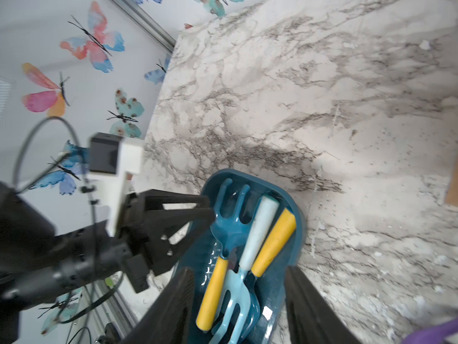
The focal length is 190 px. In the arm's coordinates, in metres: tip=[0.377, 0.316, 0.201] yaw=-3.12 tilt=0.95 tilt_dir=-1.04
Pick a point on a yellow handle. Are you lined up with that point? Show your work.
Yellow handle: at (286, 224)
Where the gripper would land if lowered straight down: (323, 258)
Error right in the picture: about -0.028 m
Error up in the picture: about 0.037 m
Picture right, in the arm's axes = (cos(yaw), sin(yaw)) = (cos(-3.12), sin(-3.12)) = (-1.000, -0.022)
Picture up, in the arm's axes = (-sin(yaw), cos(yaw)) = (0.022, -1.000)
Move = error right * picture right + error up * picture up = -0.028 * (-1.000, -0.022) + 0.037 * (0.022, -1.000) = (0.029, -0.036) m
Goal = tip + move = (0.377, 0.316) + (0.029, -0.036) = (0.406, 0.280) m
Distance to move = sqrt(0.029^2 + (-0.036)^2) = 0.046 m
Lined up (within 0.02 m)? 0.046 >= 0.02, so no
